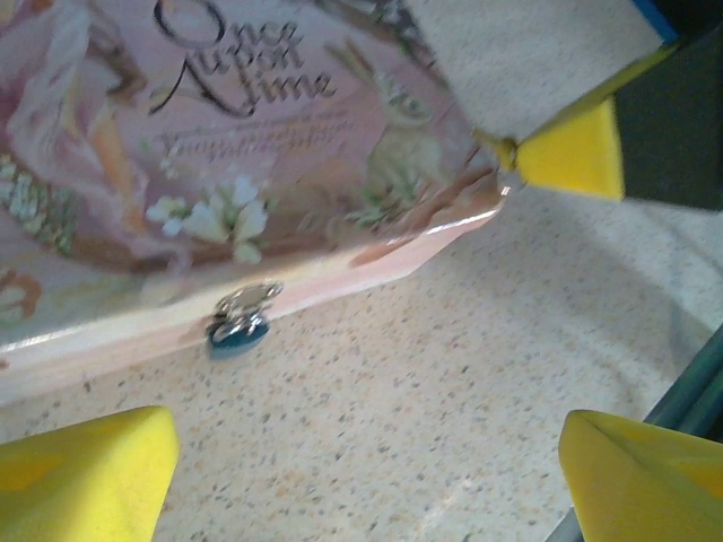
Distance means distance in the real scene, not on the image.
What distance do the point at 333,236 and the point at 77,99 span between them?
94 millimetres

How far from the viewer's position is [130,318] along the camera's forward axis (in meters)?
0.126

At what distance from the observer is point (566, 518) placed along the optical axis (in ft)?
0.806

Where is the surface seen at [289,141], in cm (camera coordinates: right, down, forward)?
(-2.7, -4.8, 16.4)

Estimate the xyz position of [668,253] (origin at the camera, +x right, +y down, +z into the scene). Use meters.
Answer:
(0.260, -0.014, 0.368)

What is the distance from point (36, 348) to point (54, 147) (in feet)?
0.199

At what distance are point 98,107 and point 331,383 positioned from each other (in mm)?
155

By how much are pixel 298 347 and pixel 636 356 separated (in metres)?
0.246

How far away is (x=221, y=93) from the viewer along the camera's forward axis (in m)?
0.162

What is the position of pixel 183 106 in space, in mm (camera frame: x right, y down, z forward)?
(-63, -58, 154)

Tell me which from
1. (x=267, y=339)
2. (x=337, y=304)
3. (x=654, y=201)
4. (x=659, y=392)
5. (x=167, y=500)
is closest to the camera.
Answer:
(x=654, y=201)

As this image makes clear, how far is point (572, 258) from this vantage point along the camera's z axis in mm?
323

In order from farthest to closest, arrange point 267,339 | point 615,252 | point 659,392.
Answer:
point 615,252 > point 659,392 > point 267,339

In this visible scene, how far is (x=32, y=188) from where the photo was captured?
0.412ft

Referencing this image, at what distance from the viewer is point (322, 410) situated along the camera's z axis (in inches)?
8.58

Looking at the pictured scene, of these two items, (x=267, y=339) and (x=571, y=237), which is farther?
(x=571, y=237)

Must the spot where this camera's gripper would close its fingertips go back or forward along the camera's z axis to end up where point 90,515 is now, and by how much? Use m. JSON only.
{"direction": "back", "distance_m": 0.026}

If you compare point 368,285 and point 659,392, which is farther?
point 659,392

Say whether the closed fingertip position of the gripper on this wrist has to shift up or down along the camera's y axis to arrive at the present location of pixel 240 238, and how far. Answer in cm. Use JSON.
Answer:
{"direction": "up", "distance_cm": 4.5}

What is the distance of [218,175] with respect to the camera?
14.9 centimetres

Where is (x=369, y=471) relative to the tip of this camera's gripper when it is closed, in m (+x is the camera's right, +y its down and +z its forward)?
(0.003, 0.065, 0.123)

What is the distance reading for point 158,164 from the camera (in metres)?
0.143

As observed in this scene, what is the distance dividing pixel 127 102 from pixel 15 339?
0.083 meters

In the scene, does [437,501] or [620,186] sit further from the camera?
[437,501]

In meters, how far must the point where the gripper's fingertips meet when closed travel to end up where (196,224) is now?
0.087

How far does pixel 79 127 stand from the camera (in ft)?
0.452

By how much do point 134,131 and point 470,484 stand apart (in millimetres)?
226
